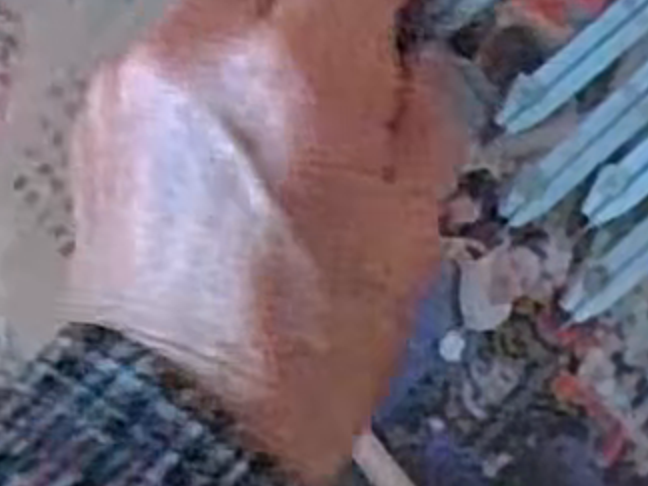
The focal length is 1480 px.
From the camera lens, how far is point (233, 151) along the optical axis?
0.812 ft

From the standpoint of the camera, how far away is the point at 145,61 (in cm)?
25.3

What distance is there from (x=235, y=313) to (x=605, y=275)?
11.3cm

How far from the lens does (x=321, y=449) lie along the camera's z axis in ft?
0.843

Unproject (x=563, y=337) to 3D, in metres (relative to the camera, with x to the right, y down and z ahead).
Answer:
(0.054, 0.021, 0.334)

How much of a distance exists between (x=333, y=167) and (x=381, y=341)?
0.034 m

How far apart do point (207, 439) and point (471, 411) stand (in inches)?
4.13

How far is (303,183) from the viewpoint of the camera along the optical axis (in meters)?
0.249

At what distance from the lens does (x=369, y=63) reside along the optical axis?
0.259 metres

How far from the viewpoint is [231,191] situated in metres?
0.248

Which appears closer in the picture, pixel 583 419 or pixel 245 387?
pixel 245 387

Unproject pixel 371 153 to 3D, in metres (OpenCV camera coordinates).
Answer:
(0.008, -0.016, 0.259)

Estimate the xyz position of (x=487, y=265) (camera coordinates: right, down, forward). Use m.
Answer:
(0.037, 0.005, 0.337)

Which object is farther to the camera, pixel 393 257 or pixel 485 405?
pixel 485 405

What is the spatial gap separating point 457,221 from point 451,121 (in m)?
0.023

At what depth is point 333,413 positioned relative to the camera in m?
0.258

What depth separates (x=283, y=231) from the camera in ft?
0.815

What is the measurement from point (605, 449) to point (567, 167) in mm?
64

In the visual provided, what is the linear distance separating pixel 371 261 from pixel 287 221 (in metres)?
0.020

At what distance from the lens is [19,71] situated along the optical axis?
1.172 ft

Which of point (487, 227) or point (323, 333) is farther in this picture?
point (487, 227)
